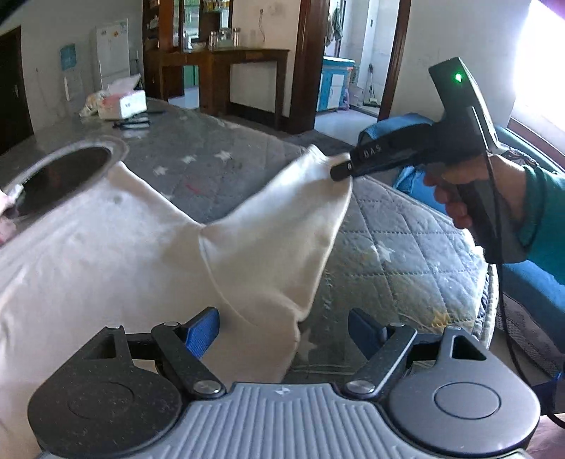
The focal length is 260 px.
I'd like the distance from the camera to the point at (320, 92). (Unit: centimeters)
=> about 244.8 cm
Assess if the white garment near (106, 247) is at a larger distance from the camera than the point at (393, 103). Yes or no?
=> no
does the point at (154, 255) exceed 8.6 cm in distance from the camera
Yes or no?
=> yes
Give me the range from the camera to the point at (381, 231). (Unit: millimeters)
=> about 257 mm
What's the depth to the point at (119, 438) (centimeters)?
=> about 3.6 cm
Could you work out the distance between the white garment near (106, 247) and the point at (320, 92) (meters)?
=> about 2.850 m
